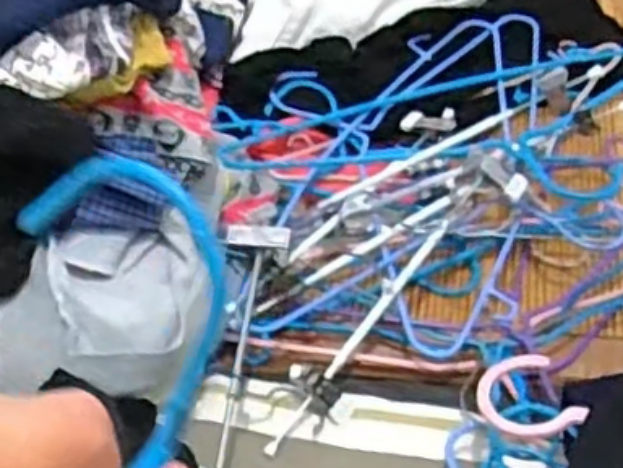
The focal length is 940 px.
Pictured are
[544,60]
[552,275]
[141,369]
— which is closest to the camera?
[141,369]

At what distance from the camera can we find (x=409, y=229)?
0.76 m

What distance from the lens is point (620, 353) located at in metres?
0.74

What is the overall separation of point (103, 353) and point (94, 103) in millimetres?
179

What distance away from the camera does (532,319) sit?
73.4cm

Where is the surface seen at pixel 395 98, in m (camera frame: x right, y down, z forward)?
(0.077, -0.125, 0.887)

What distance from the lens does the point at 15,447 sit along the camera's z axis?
0.21 metres

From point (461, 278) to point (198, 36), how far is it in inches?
12.81

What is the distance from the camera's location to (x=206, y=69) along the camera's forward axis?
92.0cm

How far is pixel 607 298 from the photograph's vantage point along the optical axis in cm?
76.2

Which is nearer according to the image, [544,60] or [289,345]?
[289,345]

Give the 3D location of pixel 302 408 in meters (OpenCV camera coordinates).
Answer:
(-0.007, 0.129, 0.686)

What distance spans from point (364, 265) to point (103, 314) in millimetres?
216

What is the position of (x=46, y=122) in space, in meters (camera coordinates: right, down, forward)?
(-0.181, -0.076, 0.635)

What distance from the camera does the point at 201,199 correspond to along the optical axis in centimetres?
72.6

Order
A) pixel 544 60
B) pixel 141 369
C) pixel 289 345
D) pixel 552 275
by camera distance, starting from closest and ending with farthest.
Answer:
pixel 141 369
pixel 289 345
pixel 552 275
pixel 544 60

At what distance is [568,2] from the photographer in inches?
43.13

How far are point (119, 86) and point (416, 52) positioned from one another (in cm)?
36.7

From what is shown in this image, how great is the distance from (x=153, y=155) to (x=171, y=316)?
0.12 m

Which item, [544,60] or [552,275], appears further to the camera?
[544,60]

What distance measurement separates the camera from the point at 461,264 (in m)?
0.79

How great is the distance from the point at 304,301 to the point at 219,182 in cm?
11.5
